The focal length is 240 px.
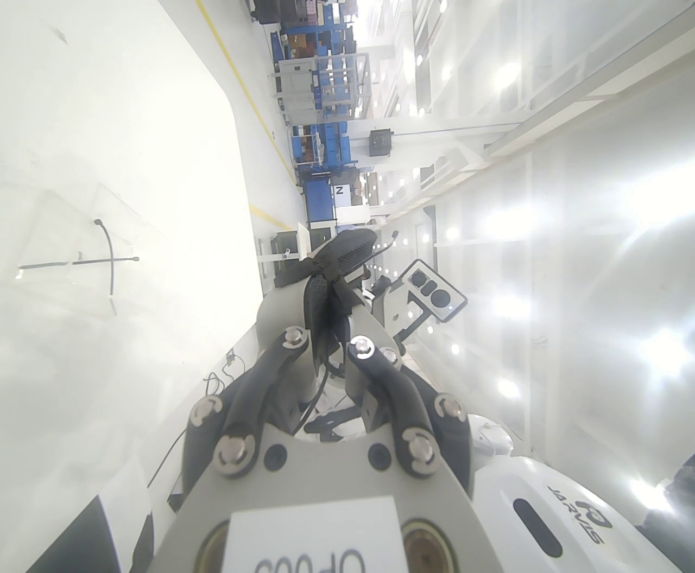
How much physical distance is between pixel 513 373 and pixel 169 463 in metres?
5.532

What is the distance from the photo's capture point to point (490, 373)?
5077mm

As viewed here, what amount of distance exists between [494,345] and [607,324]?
183.7 cm

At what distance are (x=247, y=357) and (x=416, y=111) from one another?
632.9 centimetres

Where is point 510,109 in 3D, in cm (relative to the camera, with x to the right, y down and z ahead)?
(323.8, -322.0, 444.6)

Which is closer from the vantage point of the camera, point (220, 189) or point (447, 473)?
point (447, 473)

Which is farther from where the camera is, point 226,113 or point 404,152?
point 404,152

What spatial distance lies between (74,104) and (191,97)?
282mm

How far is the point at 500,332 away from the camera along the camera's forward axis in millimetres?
4860

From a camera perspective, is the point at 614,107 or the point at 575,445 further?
the point at 575,445

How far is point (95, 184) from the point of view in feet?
0.822

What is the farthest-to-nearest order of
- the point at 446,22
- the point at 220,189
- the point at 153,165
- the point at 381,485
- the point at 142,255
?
1. the point at 446,22
2. the point at 220,189
3. the point at 153,165
4. the point at 142,255
5. the point at 381,485

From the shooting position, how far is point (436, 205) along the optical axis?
6513mm

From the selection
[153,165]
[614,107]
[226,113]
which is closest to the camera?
[153,165]

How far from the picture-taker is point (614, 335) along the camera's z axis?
3.299 m

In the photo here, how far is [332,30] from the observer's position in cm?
460.2

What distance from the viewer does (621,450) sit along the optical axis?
328.2 centimetres

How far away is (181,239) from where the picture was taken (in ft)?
1.255

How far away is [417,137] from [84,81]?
250.88 inches

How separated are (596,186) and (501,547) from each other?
5.049 metres

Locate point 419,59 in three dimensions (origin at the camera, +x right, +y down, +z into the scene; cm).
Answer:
(185.6, -487.1, 524.7)

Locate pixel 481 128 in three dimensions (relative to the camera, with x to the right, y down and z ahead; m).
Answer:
(3.078, -3.263, 5.070)

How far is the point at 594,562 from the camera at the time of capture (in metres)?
0.291
